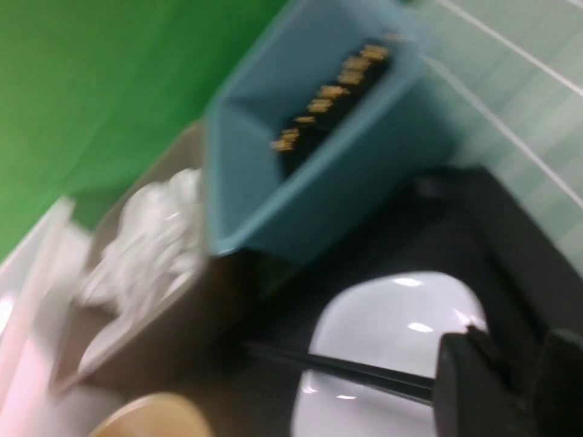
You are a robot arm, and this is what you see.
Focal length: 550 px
the spot at pixel (203, 326) vs the spot at pixel (167, 90) nearer: The spot at pixel (203, 326).
the spot at pixel (53, 22) farther than the spot at pixel (431, 176) by: 19.0cm.
far object the spot at pixel (336, 59) vs the spot at pixel (173, 382): The spot at pixel (336, 59).
the spot at pixel (331, 331) distance from lens: 37.0cm.
the spot at pixel (53, 22) to the spot at pixel (431, 176) straight line: 43.9cm.
